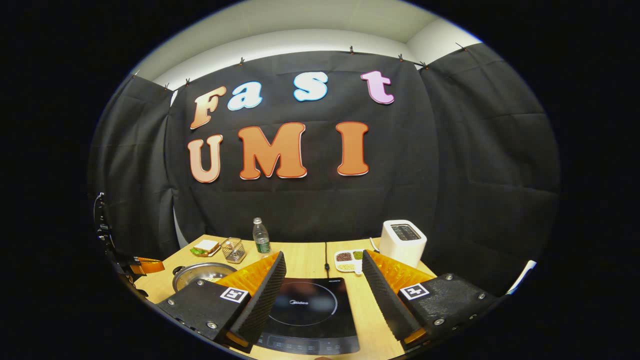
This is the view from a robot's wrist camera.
In this image, the depth of pixel (316, 263) is roughly 0.599 m.
The estimated depth of pixel (397, 204) from the camera is 0.858 m.
The picture puts pixel (234, 156) at a depth of 0.802 m.
From the viewpoint of this photo, pixel (197, 264) is 0.411 m away.
